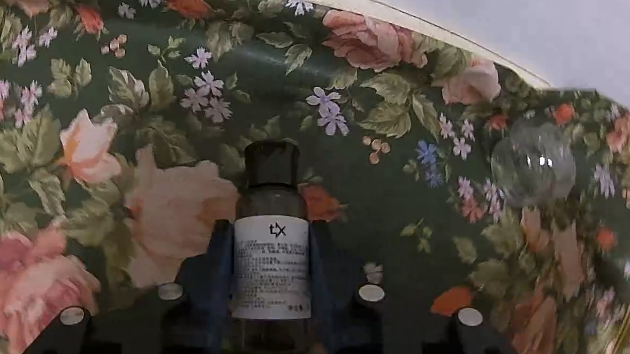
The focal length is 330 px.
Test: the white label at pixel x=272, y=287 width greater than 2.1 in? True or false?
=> false
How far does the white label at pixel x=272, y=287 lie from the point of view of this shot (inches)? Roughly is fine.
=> 4 in
